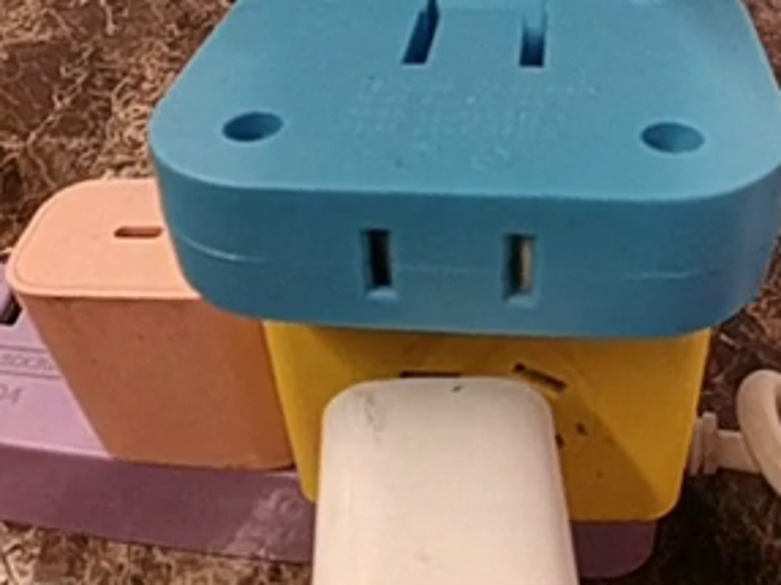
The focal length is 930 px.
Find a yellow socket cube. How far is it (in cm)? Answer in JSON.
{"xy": [627, 406], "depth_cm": 11.2}
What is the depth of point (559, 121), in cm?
8.9
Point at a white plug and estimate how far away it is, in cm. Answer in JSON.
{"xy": [444, 570], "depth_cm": 8.0}
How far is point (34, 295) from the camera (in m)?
0.128
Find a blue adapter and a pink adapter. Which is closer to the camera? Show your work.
Blue adapter: pixel (477, 148), depth ≈ 8.5 cm
Pink adapter: pixel (137, 325), depth ≈ 13.0 cm
Depths: 8.5 < 13.0
Answer: blue adapter
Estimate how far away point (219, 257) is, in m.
0.086
